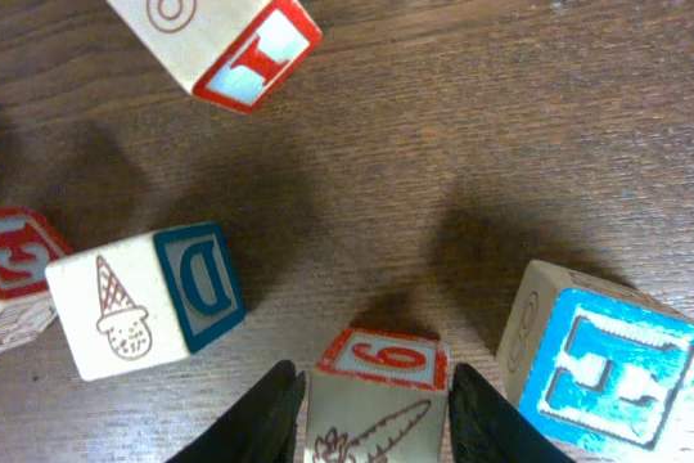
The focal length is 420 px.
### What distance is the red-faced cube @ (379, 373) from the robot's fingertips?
8 mm

